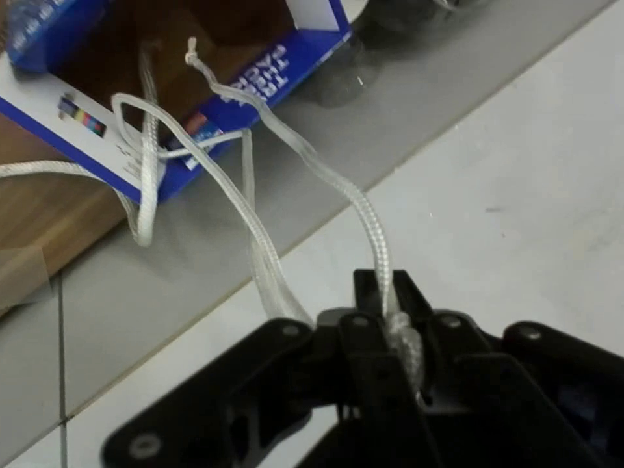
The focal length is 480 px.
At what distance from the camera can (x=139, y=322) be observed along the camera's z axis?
0.550 metres

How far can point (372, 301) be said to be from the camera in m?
0.143

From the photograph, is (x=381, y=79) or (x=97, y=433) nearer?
(x=97, y=433)

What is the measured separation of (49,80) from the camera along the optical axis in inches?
14.74

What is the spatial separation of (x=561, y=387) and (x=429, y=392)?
32mm

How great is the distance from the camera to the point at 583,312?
0.335 meters

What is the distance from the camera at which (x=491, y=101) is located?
0.508m

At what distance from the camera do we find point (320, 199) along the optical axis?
0.538 m

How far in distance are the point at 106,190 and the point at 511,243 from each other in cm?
50.5

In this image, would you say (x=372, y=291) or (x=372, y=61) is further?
(x=372, y=61)

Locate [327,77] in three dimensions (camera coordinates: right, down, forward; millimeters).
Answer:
(20, -210, 638)

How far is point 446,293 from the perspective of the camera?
38.9cm

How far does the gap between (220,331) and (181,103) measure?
30.7 centimetres

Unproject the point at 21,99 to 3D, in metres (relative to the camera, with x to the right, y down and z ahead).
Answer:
(-0.215, -0.100, 0.347)

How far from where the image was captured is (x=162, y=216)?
0.668 m

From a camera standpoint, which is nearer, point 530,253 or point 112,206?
point 530,253

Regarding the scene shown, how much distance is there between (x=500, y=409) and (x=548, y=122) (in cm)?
43.0

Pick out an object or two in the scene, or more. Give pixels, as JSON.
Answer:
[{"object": "white ropes", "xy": [325, 171]}]
